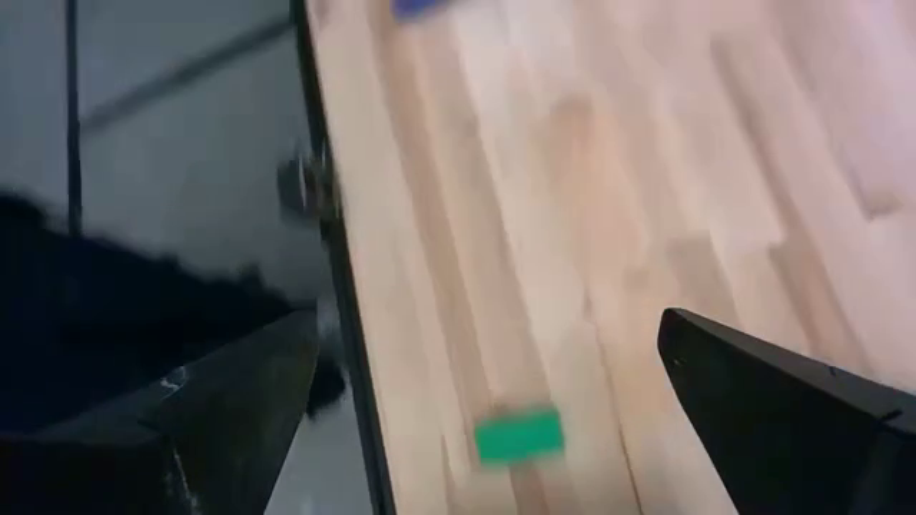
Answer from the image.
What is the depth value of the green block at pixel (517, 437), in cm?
The camera is 32.6 centimeters from the green block at pixel (517, 437).
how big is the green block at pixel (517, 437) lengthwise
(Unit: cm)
Best guess, 6.1 centimeters.
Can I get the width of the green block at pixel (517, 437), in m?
That'd be about 0.031 meters.
